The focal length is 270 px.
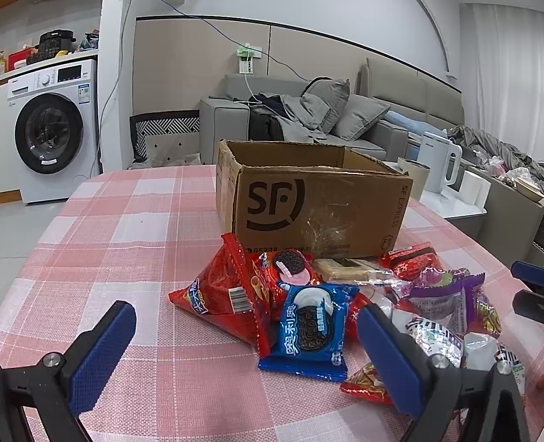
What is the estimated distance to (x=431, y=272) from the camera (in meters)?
0.211

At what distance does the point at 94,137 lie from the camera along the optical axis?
4.132 ft

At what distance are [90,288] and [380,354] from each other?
0.261 metres

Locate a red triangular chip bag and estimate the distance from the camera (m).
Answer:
(228, 297), 0.185 m

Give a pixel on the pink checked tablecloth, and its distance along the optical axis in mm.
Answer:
(150, 224), 342 mm

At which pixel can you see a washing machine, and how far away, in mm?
(51, 129), 1164 mm

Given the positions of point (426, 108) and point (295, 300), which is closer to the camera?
point (295, 300)

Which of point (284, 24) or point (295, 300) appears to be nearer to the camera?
point (295, 300)

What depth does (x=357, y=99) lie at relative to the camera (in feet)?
6.050

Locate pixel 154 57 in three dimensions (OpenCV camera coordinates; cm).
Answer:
(-88.5, -130.0, 164.1)

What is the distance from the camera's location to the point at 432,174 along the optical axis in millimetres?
956

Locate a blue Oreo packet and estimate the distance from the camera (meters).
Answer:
(312, 327), 0.183 meters

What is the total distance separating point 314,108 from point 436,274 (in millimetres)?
1677

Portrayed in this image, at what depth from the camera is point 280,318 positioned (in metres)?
0.193

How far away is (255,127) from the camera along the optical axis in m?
1.373

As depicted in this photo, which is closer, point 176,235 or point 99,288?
point 99,288

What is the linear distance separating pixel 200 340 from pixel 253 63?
7.261ft

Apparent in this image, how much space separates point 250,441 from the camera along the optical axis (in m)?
0.124

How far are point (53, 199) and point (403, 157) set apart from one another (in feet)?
8.330

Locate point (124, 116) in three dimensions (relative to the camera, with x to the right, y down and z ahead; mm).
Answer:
(-974, -710, 1477)

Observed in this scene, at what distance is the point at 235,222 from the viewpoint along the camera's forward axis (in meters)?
0.253

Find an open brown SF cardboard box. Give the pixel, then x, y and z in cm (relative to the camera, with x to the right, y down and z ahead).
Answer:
(309, 211), at (3.8, -1.0, 26.4)
